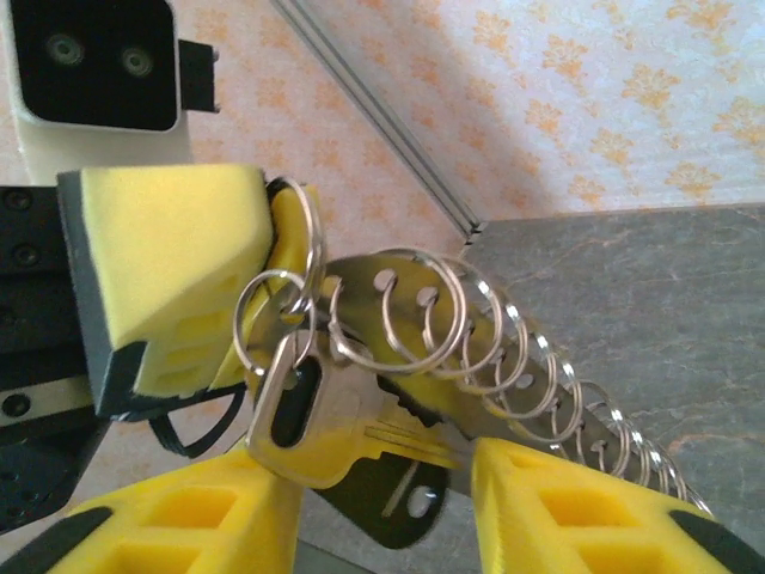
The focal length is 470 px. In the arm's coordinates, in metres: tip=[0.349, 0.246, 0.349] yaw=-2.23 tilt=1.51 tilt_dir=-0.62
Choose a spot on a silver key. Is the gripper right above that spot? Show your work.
Silver key: at (323, 419)
Spot straight below the gripper: (389, 458)
Offset right in the image ~ 0.000 m
Offset up in the image ~ -0.004 m
Image right, in the arm's axes = (cos(yaw), sin(yaw)) = (cos(-2.23), sin(-2.23)) = (-0.612, -0.790)
Image up, in the arm's axes = (-sin(yaw), cos(yaw)) = (0.790, -0.612)
Move = offset right * image right + offset up * image up = 0.000 * (-0.612, -0.790) + (-0.004) * (0.790, -0.612) = (-0.003, 0.002) m
New position = tip + move = (0.349, 0.246) + (-0.003, 0.002) = (0.346, 0.248) m
Length of the move = sqrt((-0.003)**2 + 0.002**2) = 0.004 m
Lined up (within 0.02 m)? 0.004 < 0.02, so yes
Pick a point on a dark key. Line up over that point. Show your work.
Dark key: at (389, 502)
Spot straight below the gripper: (389, 458)
Offset right in the image ~ -0.006 m
Offset up in the image ~ -0.004 m
Image right, in the arm's axes = (cos(yaw), sin(yaw)) = (cos(-2.23), sin(-2.23)) = (-0.612, -0.790)
Image up, in the arm's axes = (-sin(yaw), cos(yaw)) = (0.790, -0.612)
Move = offset right * image right + offset up * image up = -0.006 * (-0.612, -0.790) + (-0.004) * (0.790, -0.612) = (0.001, 0.007) m
New position = tip + move = (0.349, 0.246) + (0.001, 0.007) = (0.350, 0.253) m
Length of the move = sqrt(0.001**2 + 0.007**2) = 0.007 m
Lined up to begin with (within 0.02 m)? 0.007 < 0.02, so yes
